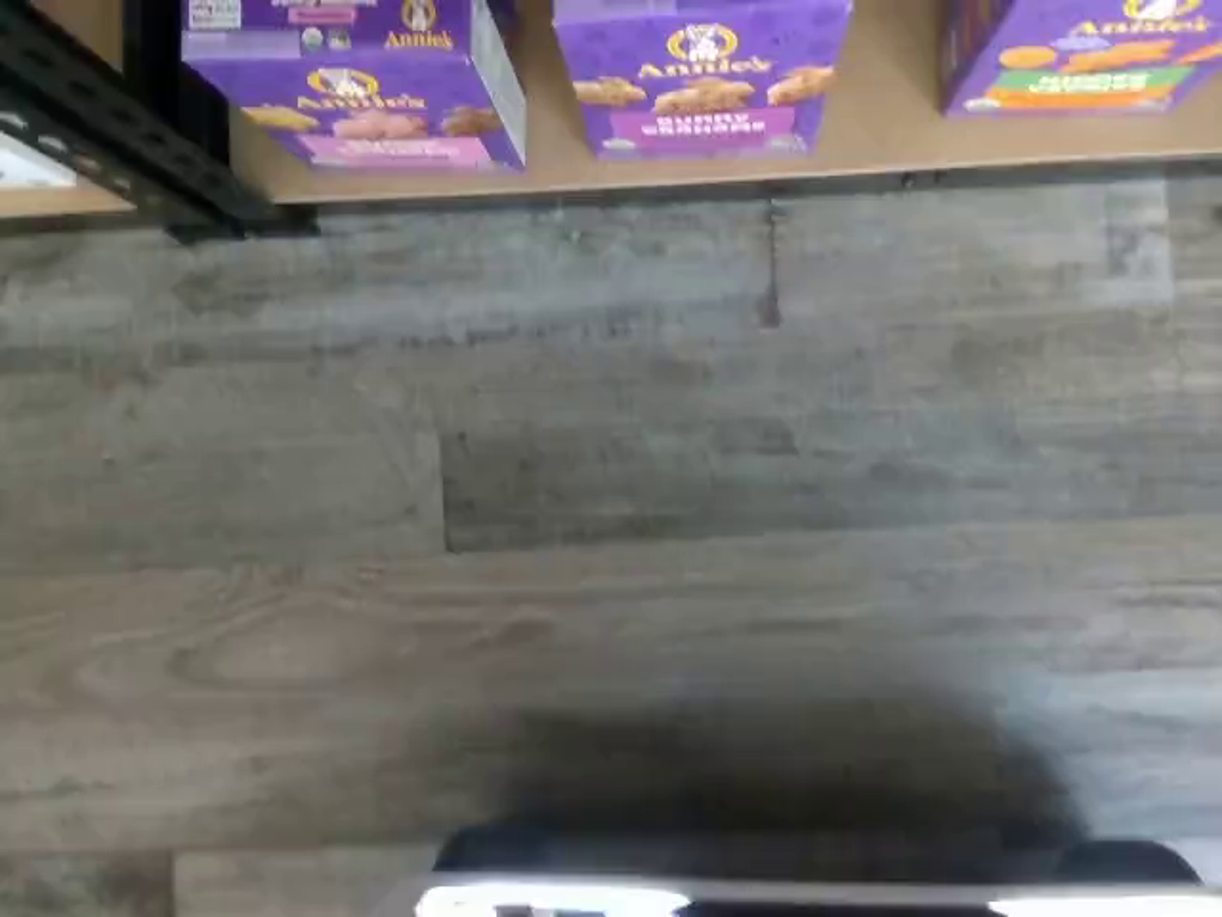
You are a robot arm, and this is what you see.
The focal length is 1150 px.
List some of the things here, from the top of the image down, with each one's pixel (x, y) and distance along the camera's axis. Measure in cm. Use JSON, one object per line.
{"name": "purple cracker box", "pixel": [999, 56], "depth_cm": 62.5}
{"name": "purple cracker box", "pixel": [652, 79], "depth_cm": 60.0}
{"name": "purple cracker box", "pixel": [346, 85], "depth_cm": 57.3}
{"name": "wooden shelf", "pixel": [883, 117], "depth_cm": 72.5}

